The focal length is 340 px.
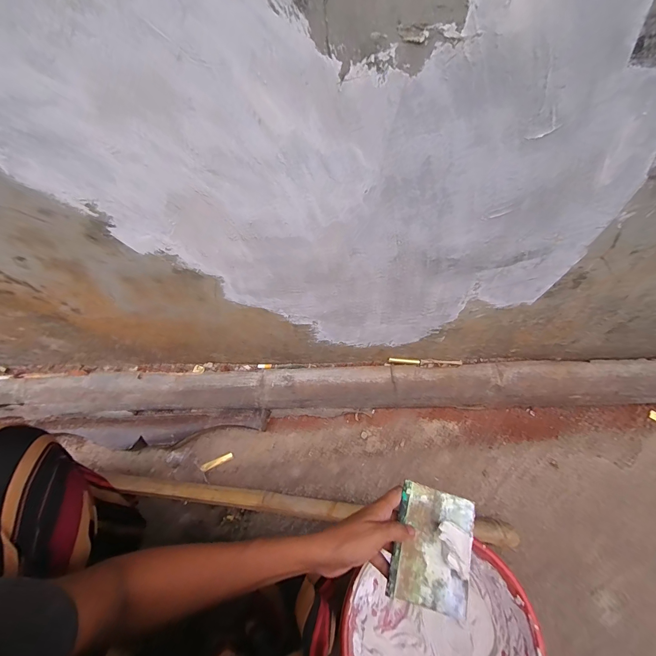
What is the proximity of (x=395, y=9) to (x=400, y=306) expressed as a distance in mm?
331

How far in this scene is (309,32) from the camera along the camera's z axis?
20.0cm

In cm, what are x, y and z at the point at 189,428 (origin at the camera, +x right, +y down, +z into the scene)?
(-25.5, 18.6, 62.0)

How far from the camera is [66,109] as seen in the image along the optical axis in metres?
0.24

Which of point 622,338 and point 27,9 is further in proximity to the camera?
point 622,338

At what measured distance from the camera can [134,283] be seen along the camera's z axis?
41.5 cm

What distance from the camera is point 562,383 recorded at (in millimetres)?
609

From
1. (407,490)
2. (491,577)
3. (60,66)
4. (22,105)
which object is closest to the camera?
(60,66)

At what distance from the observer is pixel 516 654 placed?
0.47 meters

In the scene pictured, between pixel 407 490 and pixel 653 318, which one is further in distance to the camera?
pixel 653 318

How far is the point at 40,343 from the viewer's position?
572mm

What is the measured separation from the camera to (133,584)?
12.74 inches

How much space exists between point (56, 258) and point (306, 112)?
32.7 centimetres

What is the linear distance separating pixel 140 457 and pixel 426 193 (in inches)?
26.53

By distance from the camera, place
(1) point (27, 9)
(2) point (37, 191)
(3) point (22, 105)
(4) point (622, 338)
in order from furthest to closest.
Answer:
(4) point (622, 338)
(2) point (37, 191)
(3) point (22, 105)
(1) point (27, 9)

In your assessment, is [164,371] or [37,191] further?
[164,371]

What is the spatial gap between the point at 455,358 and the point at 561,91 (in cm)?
46.9

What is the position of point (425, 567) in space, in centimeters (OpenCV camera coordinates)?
(10.9, 27.0, 38.0)

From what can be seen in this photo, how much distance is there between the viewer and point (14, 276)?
402 mm

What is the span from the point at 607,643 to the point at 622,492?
0.23 metres

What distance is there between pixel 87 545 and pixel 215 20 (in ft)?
1.59

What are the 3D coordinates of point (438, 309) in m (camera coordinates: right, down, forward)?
(0.158, -0.027, 0.484)

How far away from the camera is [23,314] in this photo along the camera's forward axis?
49.4 centimetres
